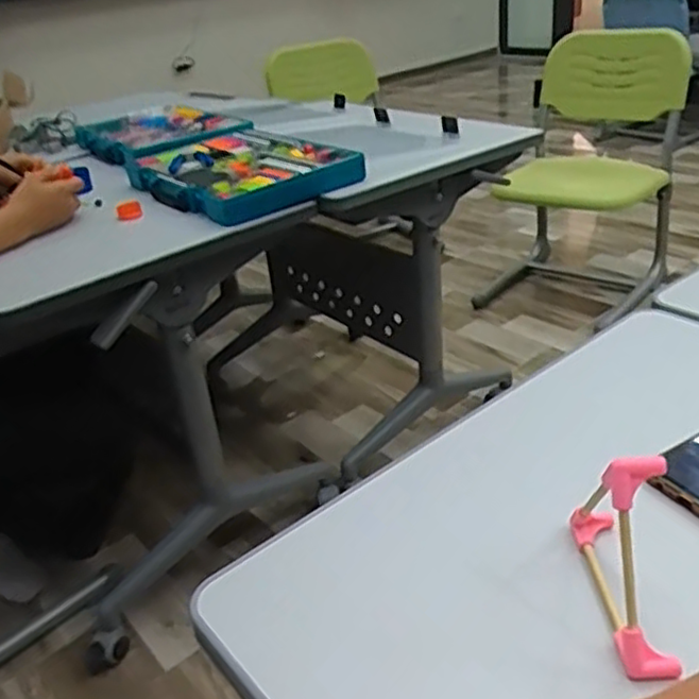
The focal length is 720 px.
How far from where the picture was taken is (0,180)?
4.175 ft

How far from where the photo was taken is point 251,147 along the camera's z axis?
1246 mm

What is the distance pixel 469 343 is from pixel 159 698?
1.105 meters

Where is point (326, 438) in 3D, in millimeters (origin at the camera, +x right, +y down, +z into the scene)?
(-57, 219, 1788)

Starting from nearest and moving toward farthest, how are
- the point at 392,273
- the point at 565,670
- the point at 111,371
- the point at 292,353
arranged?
the point at 565,670, the point at 111,371, the point at 392,273, the point at 292,353

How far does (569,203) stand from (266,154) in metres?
1.088

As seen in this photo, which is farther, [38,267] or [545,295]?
[545,295]

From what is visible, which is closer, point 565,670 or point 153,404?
point 565,670

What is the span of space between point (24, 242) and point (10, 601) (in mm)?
690

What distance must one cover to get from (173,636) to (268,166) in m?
0.783

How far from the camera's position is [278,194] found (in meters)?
1.052

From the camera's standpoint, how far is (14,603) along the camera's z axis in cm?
132.8

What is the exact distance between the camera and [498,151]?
1.250 m

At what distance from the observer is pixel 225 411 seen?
180.5cm

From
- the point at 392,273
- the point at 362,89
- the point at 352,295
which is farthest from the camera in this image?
the point at 362,89

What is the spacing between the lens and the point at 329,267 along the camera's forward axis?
1636 mm

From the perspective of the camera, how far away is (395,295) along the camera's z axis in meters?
1.444

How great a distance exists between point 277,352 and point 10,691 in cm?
113.5

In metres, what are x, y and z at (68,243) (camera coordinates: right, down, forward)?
(-0.437, -0.165, 1.125)

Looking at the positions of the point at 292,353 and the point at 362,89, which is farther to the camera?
the point at 362,89

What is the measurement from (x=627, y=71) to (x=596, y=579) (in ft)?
6.342

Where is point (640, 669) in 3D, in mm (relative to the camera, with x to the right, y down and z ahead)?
(142, 156, 352)

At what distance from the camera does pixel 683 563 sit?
41.1 centimetres
